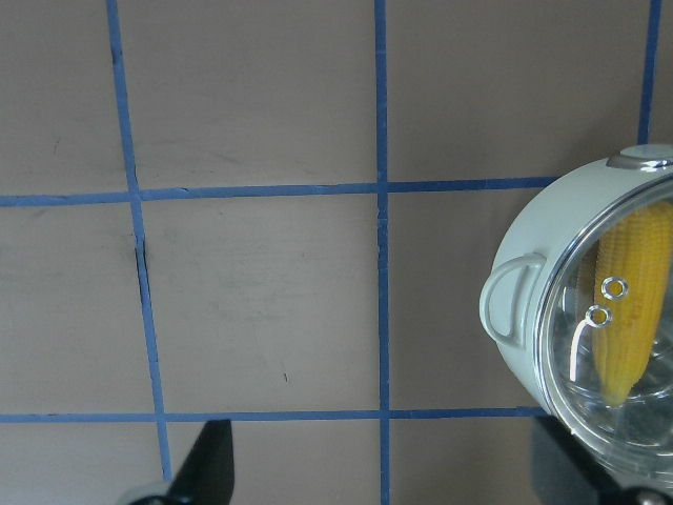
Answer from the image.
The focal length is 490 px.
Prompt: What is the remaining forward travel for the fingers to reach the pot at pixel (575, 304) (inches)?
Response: 10

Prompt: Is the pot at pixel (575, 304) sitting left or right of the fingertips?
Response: right

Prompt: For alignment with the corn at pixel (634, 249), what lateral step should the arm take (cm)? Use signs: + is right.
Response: 22

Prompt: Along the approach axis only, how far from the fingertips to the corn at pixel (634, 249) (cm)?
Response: 22

